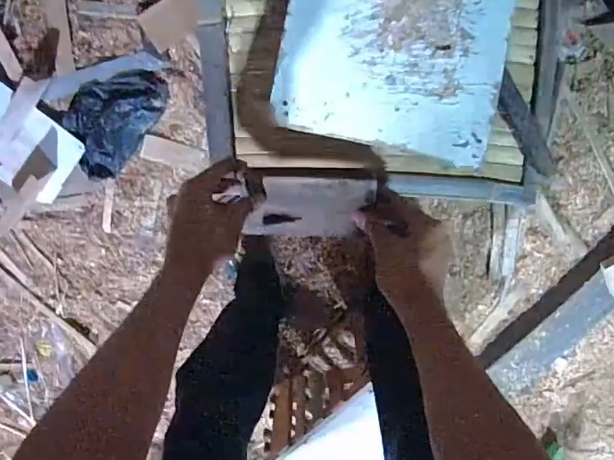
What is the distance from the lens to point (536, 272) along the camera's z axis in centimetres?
102.1

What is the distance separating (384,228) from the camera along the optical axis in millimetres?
543

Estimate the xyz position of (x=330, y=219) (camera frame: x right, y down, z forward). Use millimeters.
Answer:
(25, -12, 567)

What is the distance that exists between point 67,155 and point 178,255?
63.2 cm

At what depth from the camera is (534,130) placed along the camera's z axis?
580mm

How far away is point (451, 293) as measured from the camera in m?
1.096

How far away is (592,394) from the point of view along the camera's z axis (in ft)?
3.856

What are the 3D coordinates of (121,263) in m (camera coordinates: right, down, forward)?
(-0.392, 0.062, 1.074)

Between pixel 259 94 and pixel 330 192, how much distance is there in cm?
14.7

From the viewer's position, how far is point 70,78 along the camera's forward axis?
2.982 ft

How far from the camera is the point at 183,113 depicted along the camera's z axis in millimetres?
949

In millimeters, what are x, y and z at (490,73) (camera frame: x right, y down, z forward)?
(185, -165, 500)

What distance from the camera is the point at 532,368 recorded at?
3.524 ft

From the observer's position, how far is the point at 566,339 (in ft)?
3.480
